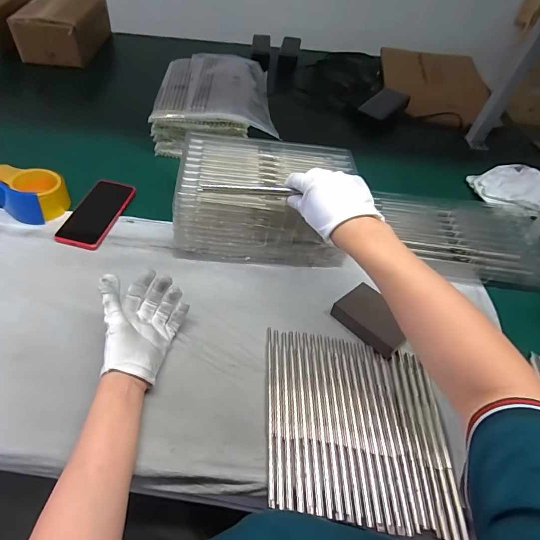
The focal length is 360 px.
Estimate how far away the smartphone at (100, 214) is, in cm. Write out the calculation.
Edges: (118, 182), (73, 245)
Actual span across the line of sight ≈ 13.7 cm
Apparent span = √((118 - 73)² + (245 - 182)²) = 77 px
Distance from the camera = focal length × actual span / apparent span = 360 × 13.7 / 77 = 64.1 cm
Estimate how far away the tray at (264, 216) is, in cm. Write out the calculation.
Edges: (182, 154), (356, 172)
Actual span across the line of sight ≈ 28.7 cm
Apparent span = √((356 - 182)² + (172 - 154)²) = 175 px
Distance from the camera = focal length × actual span / apparent span = 360 × 28.7 / 175 = 59.0 cm
